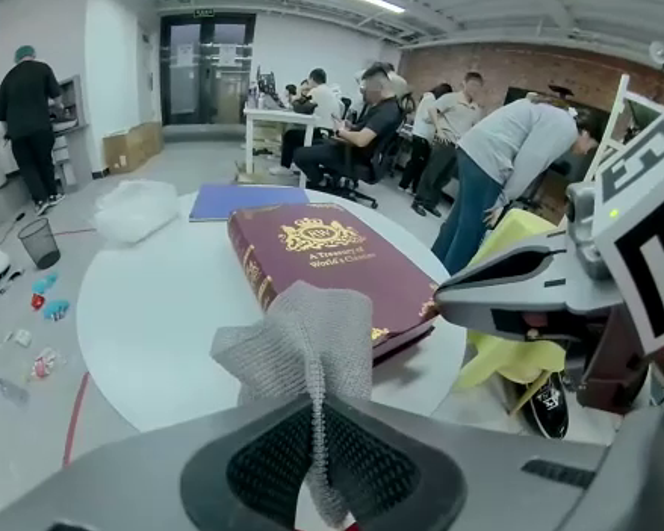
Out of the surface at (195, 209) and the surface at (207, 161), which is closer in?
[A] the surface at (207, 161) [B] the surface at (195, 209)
B

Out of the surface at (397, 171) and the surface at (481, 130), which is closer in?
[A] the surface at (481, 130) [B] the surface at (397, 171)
A

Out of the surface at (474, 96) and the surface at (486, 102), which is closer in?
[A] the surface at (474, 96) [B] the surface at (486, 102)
A

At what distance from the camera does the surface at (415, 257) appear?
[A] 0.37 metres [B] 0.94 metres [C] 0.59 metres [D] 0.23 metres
A

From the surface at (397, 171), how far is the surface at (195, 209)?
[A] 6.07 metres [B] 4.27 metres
B

